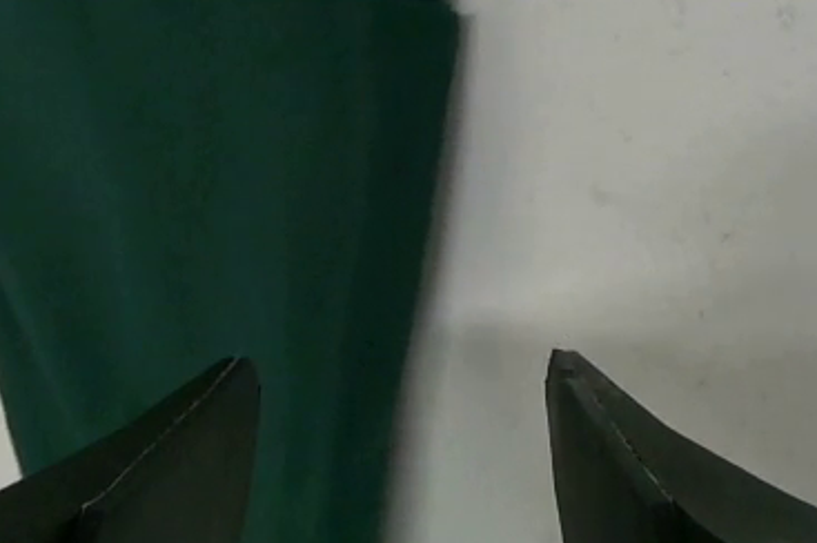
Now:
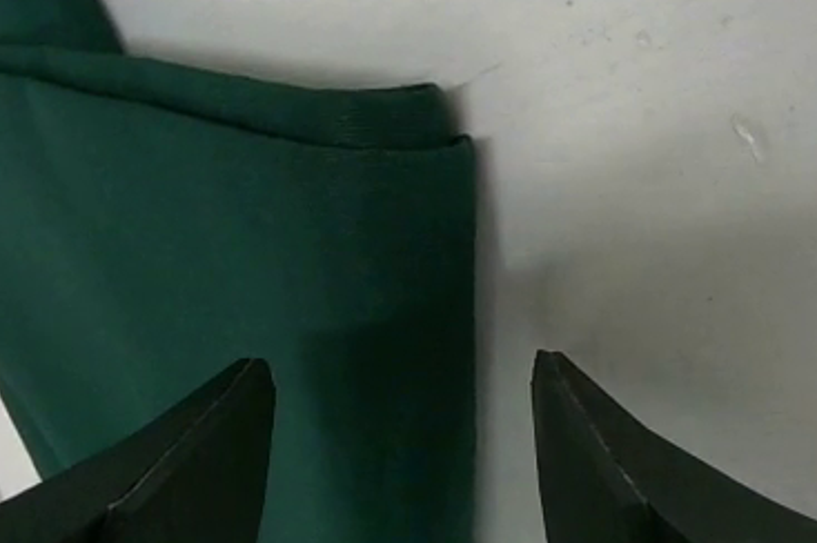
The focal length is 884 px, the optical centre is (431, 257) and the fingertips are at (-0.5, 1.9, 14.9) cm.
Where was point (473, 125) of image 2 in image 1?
[461, 3]
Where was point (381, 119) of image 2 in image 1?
out of view
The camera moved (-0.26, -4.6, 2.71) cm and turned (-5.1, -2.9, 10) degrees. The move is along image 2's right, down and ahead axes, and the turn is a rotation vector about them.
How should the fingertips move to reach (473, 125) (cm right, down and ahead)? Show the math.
In image 1: (461, 3)
Lens distortion: small
Corrected for the turn = (461, 3) rotated by (5.1, 2.9, -10) degrees = (454, -90)
Disparity in y = -90 - 125 = -215 px
Pixels from centre = -90 - 257 = -347 px
Depth = (focal length * move down - pixels from centre * move ahead) / disparity = (884 * (-4.6) - (-347) * 2.71) / (-215) = (-4066.4 - (-940.37)) / (-215) = -3126.03 / (-215) = 14.5 cm
Right of the camera = (x - centre x) * depth / focal length = (473 - 431) * 14.5 / 884 = 0.7 cm
Down from the camera = (y - centre y) * depth / focal length = (125 - 257) * 14.5 / 884 = -2.2 cm
Offset = (right, down, depth) - fingertips = (0.7, -2.2, 14.5) - (-0.5, 1.9, 14.9) = (1.2, -4.1, -0.4) cm
Between the fingers? no
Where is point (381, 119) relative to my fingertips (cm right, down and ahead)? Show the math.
In image 1: out of view, so can't triangulate
Estimated depth ≈ 14.9 cm
Right of the camera = (x - centre x) * depth / focal length = (381 - 431) * 14.9 / 884 = -0.8 cm
Down from the camera = (y - centre y) * depth / focal length = (119 - 257) * 14.9 / 884 = -2.3 cm
Offset = (right, down, depth) - fingertips = (-0.8, -2.3, 14.9) - (-0.5, 1.9, 14.9) = (-0.3, -4.2, 0.0) cm
Between the fingers? no
